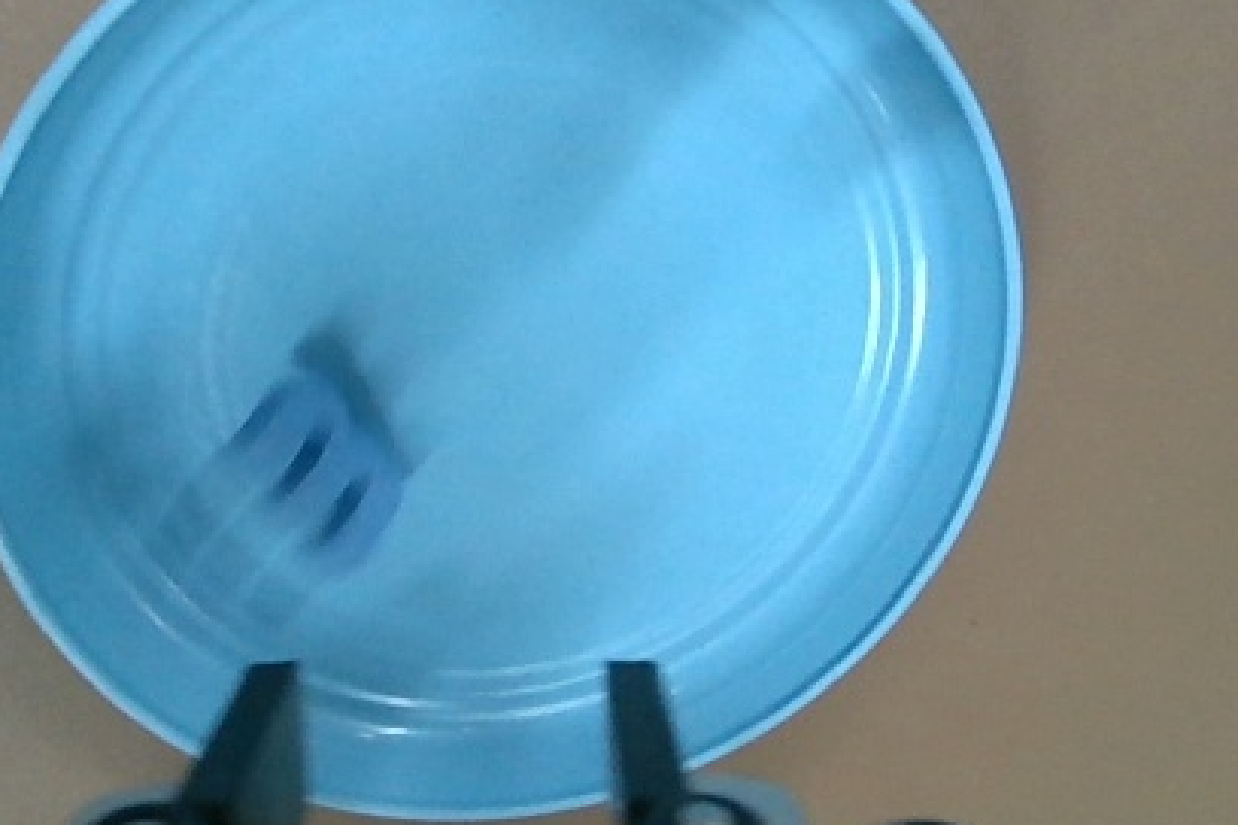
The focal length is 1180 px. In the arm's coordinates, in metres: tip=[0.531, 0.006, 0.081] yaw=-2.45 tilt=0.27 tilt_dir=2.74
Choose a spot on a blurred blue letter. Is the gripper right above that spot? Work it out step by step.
Blurred blue letter: pixel (298, 483)
Going straight down, the gripper lands at: (423, 440)
Offset right in the image ≈ -0.025 m
Offset up in the image ≈ -0.005 m
Image right, in the arm's axes = (cos(yaw), sin(yaw)) = (cos(-2.45), sin(-2.45)) = (-0.770, -0.638)
Image up, in the arm's axes = (-sin(yaw), cos(yaw)) = (0.638, -0.770)
Move = offset right × image right + offset up × image up = -0.025 × (-0.770, -0.638) + (-0.005) × (0.638, -0.770) = (0.016, 0.020) m
New position = tip + move = (0.531, 0.006) + (0.016, 0.020) = (0.547, 0.026) m
Length of the move = √(0.016² + 0.020²) = 0.026 m
Lined up (within 0.02 m)? 0.026 ≥ 0.02, so no
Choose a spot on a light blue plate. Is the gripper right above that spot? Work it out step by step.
Light blue plate: pixel (617, 165)
Going straight down, the gripper lands at: (423, 440)
Offset right in the image ≈ 0.040 m
Offset up in the image ≈ 0.056 m
Image right, in the arm's axes = (cos(yaw), sin(yaw)) = (cos(-2.45), sin(-2.45)) = (-0.770, -0.638)
Image up, in the arm's axes = (-sin(yaw), cos(yaw)) = (0.638, -0.770)
Move = offset right × image right + offset up × image up = 0.040 × (-0.770, -0.638) + 0.056 × (0.638, -0.770) = (0.005, -0.069) m
New position = tip + move = (0.531, 0.006) + (0.005, -0.069) = (0.536, -0.063) m
Length of the move = √(0.005² + (-0.069)²) = 0.069 m
Lined up (within 0.02 m)? 0.069 ≥ 0.02, so no
